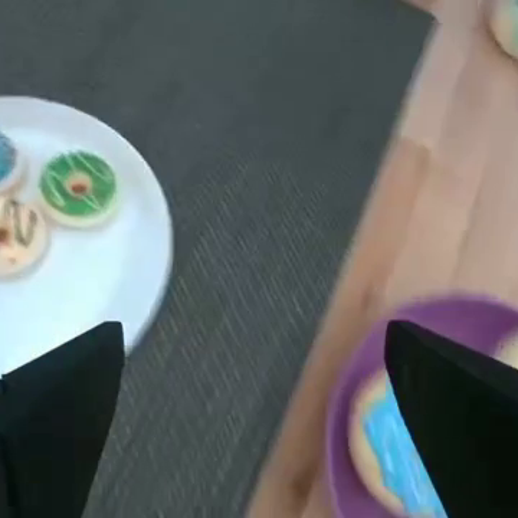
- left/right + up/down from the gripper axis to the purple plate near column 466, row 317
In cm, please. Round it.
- 15 centimeters right; 8 centimeters down.
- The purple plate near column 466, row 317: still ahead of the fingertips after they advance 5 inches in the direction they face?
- Yes.
